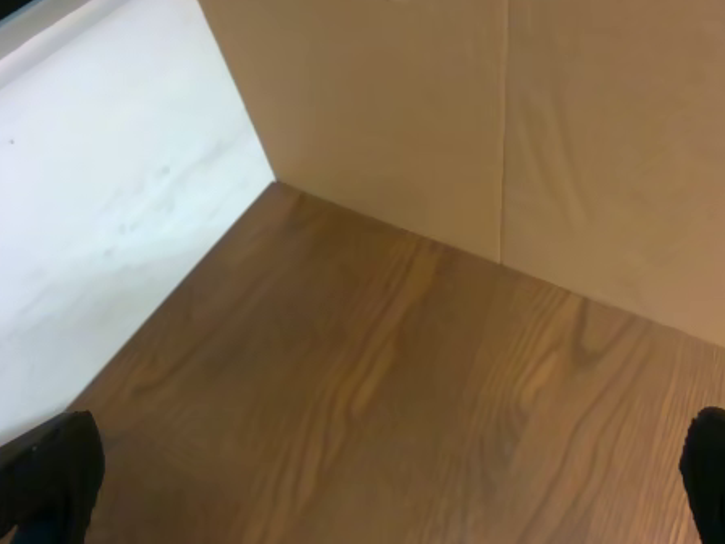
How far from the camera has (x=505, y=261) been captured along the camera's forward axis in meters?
0.712

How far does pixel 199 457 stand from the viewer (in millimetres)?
649

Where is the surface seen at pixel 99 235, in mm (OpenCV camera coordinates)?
(-327, -46, 675)

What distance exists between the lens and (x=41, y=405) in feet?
2.283

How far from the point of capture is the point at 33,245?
1.994 feet

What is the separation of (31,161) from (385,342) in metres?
0.449

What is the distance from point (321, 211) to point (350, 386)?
30.7cm

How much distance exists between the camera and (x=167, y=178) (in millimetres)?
727

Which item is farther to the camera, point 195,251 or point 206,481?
point 195,251

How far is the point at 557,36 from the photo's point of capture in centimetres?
42.0

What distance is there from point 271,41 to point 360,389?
43.7 cm

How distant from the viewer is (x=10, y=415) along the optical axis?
0.665m

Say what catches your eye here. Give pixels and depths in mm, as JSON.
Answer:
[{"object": "beige panel", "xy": [662, 138], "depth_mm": 435}, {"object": "white wall", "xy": [31, 233], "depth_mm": 603}]

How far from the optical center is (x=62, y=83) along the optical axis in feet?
1.863

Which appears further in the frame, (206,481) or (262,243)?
(262,243)

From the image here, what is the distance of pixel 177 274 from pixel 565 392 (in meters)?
0.573

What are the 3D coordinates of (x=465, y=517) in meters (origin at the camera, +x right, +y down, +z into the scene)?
(0.110, 0.260, 0.552)

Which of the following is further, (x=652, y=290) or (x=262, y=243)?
(x=262, y=243)
